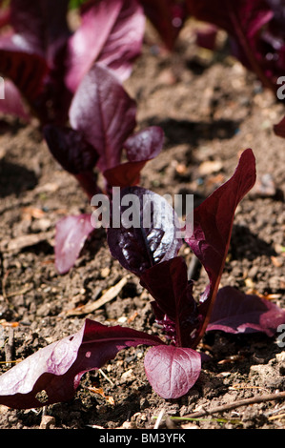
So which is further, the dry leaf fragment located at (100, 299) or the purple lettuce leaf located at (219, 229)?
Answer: The dry leaf fragment is deeper.
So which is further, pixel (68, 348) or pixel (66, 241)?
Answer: Pixel (66, 241) is deeper.
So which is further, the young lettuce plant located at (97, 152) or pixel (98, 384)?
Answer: The young lettuce plant located at (97, 152) is deeper.
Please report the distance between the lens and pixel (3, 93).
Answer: 59.9 cm.
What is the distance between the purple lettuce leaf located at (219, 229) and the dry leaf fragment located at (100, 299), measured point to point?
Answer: 9.8 cm
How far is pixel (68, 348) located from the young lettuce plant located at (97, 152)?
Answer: 15.0 cm or so.
